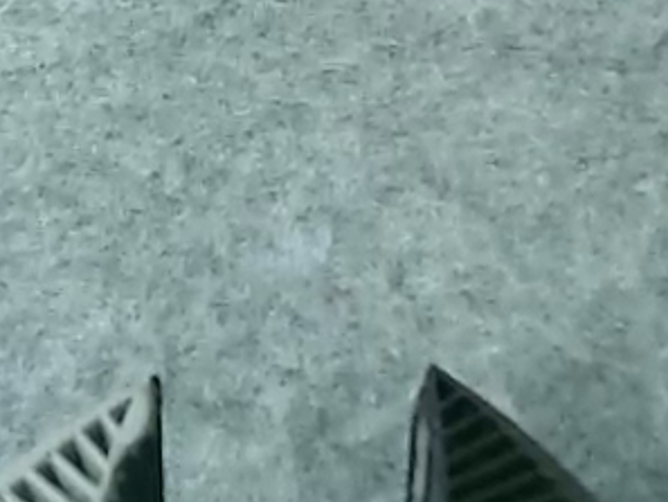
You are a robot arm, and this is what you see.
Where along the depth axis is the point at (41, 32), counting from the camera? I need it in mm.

232

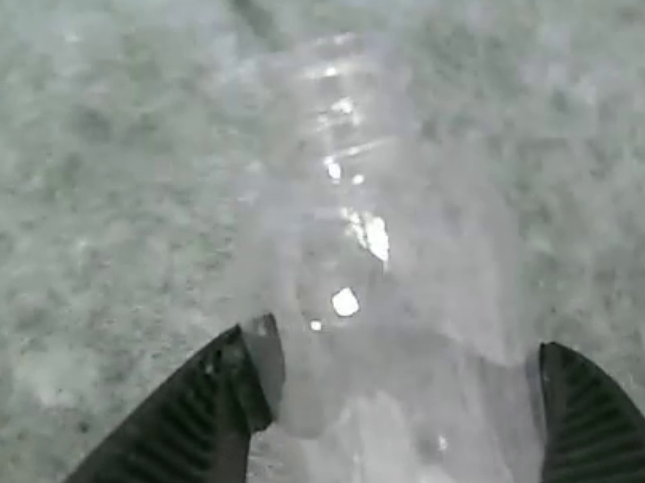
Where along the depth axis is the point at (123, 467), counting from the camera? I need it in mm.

94

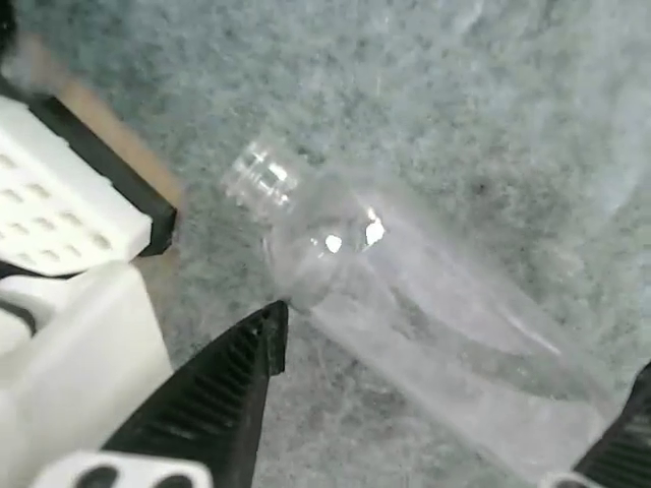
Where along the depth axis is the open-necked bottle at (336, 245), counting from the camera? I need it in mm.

135

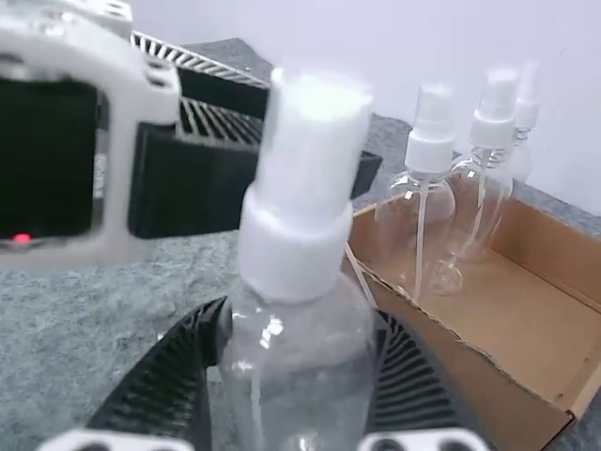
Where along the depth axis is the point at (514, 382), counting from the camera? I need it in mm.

192

